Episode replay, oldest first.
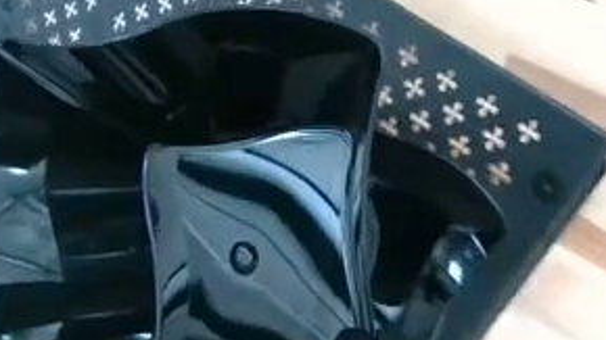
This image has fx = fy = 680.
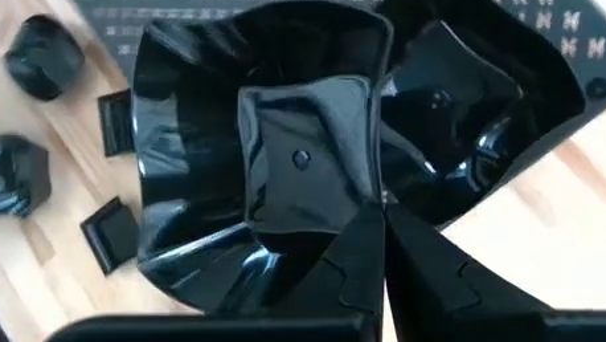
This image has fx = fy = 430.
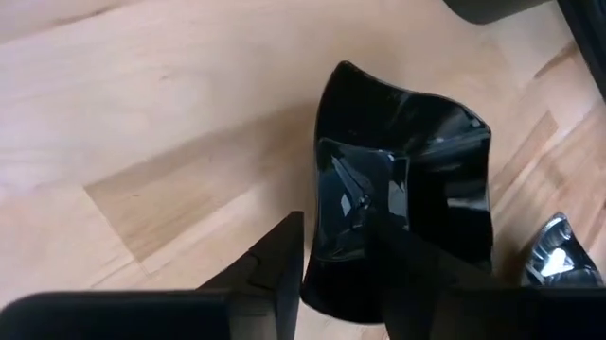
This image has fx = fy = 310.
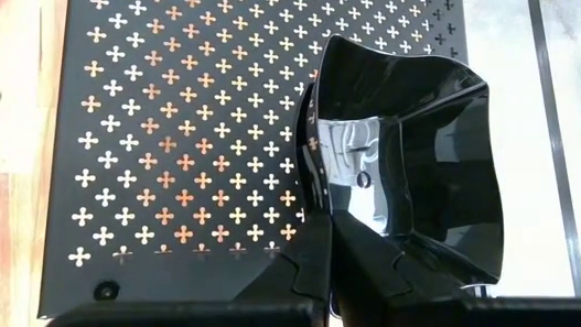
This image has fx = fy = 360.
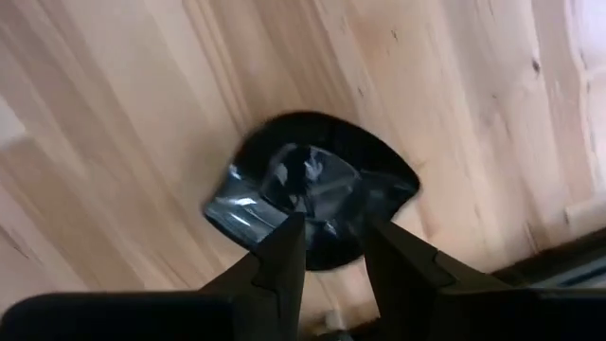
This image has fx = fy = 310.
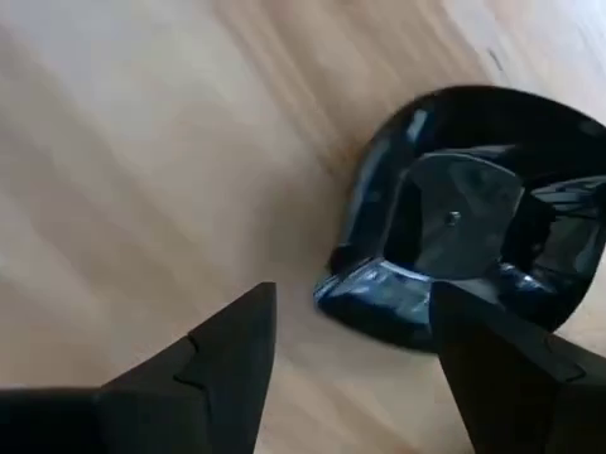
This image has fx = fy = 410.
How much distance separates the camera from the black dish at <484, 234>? From the viewpoint of this photo, the black dish at <484, 234> is 134 millimetres away.
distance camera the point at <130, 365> Relative to the camera, the point at <130, 365> sits at a depth of 146 millimetres.
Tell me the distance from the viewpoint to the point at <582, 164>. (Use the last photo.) The depth of the point at <582, 164> is 126 millimetres.
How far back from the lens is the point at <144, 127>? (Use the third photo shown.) Along the camera's viewing axis, the point at <144, 127> is 111 millimetres out.
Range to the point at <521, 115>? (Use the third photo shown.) The point at <521, 115> has a depth from the camera of 214 millimetres.
